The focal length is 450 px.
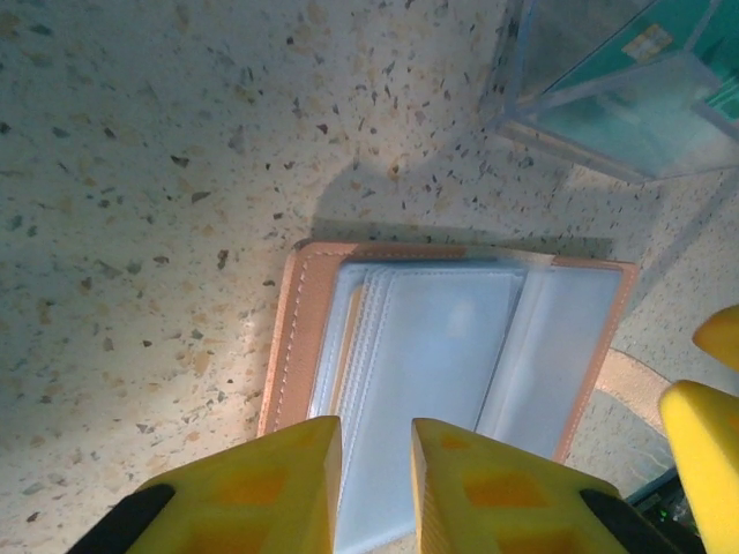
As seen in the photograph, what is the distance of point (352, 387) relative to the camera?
0.12 m

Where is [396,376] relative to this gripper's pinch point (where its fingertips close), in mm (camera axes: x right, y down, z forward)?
(6, -7, 27)

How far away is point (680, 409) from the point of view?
94 mm

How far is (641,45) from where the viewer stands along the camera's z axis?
0.356ft

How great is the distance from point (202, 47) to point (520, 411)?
0.524ft

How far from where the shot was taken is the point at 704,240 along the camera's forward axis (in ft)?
0.85

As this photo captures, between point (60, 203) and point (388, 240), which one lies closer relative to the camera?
point (60, 203)

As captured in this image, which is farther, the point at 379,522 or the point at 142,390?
the point at 379,522

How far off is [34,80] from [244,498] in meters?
0.07

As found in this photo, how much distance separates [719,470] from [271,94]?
113 millimetres

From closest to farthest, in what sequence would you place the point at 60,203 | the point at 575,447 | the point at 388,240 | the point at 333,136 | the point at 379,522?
the point at 60,203, the point at 333,136, the point at 388,240, the point at 379,522, the point at 575,447

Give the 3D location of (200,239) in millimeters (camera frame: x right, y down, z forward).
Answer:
(-34, -8, 91)

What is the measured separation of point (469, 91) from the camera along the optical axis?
0.12 m

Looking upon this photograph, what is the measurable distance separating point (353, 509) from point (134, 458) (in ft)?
0.21

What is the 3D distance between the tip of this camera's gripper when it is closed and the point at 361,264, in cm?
3.9

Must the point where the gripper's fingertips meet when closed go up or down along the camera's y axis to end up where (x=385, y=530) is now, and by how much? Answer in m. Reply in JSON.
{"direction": "down", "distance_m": 0.048}

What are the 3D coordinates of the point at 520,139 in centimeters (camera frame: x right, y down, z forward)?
(4.5, -4.1, 13.4)

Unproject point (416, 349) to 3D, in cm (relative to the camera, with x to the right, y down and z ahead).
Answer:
(1.3, 2.0, 12.1)

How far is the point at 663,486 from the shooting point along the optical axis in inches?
16.37

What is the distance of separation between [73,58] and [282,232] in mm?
48

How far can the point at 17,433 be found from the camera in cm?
8.4

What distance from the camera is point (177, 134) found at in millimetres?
82

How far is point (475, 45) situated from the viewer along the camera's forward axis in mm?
114

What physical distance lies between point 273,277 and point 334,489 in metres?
0.05

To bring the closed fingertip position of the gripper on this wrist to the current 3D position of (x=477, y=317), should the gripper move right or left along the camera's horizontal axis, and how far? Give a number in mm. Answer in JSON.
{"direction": "right", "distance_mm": 30}

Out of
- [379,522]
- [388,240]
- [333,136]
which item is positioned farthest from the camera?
[379,522]

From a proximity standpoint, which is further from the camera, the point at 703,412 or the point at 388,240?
the point at 388,240
